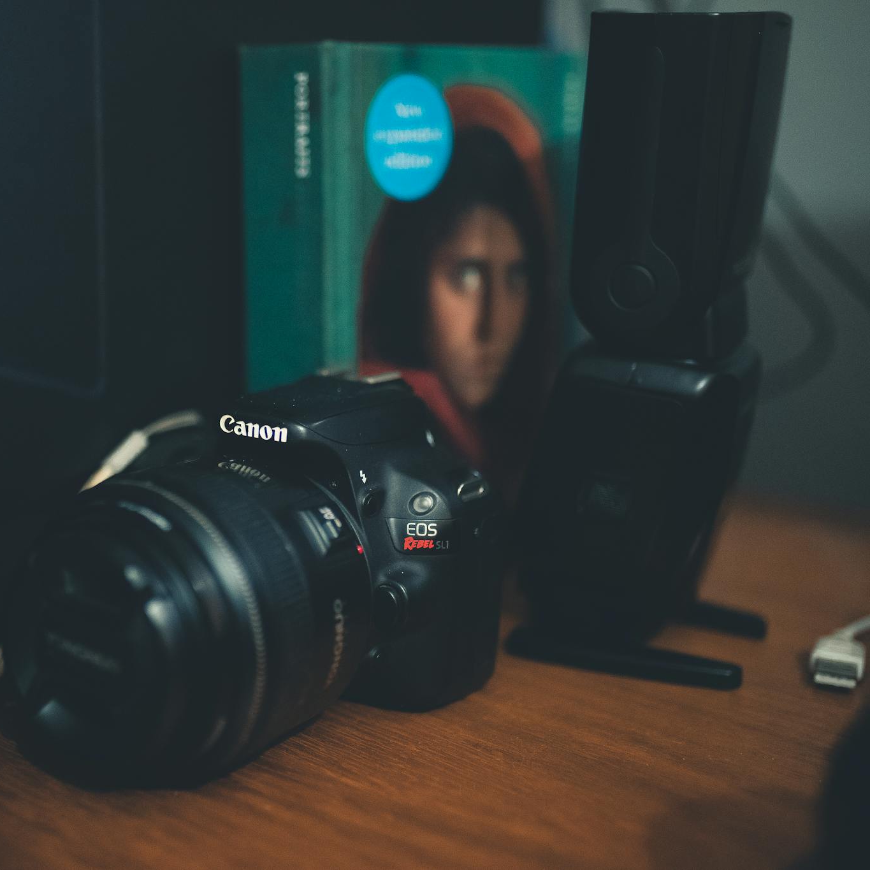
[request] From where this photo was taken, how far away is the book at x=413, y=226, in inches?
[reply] Maybe 23.1 inches.
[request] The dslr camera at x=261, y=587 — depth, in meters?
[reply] Close to 0.447 meters.
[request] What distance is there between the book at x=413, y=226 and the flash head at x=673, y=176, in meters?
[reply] Close to 0.106 meters.
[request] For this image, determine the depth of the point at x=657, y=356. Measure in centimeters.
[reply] Roughly 52.7 centimeters from the viewpoint.
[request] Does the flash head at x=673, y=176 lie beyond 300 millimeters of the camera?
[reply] yep
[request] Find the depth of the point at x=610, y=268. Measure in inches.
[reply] Close to 20.6 inches.
